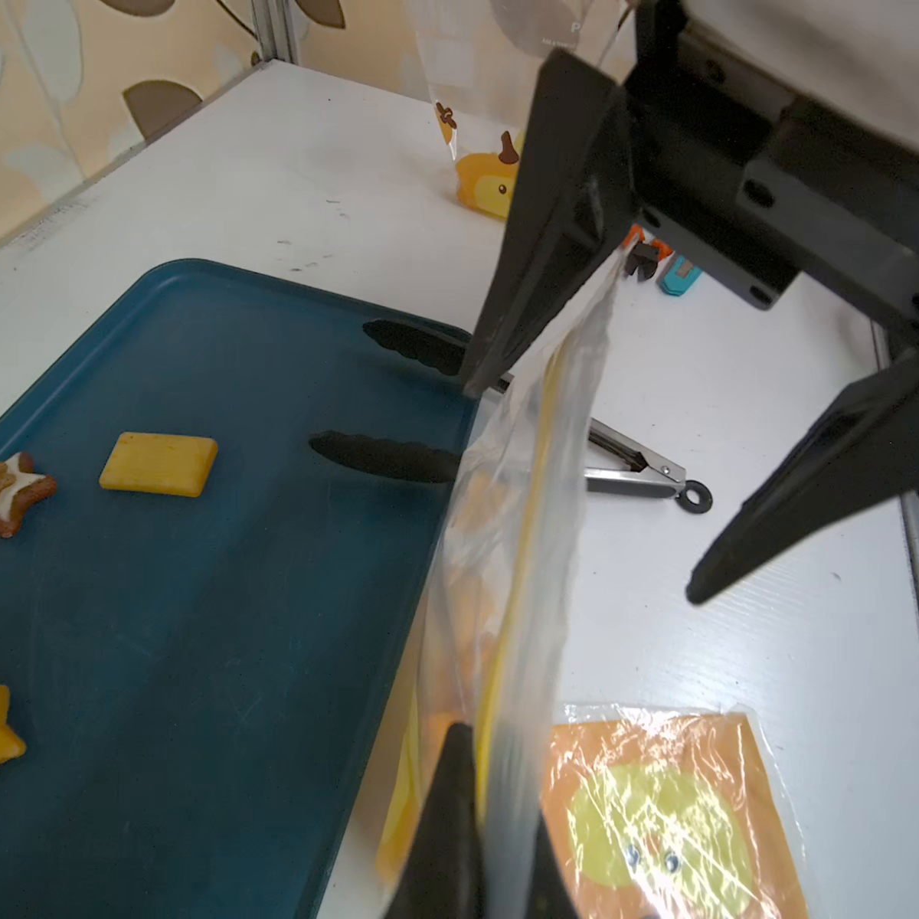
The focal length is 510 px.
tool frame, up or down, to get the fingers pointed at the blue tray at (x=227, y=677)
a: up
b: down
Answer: b: down
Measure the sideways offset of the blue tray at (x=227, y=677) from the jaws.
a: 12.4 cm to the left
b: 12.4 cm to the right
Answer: a: 12.4 cm to the left
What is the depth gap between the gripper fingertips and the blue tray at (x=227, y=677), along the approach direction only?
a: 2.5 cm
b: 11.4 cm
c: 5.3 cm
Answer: b: 11.4 cm
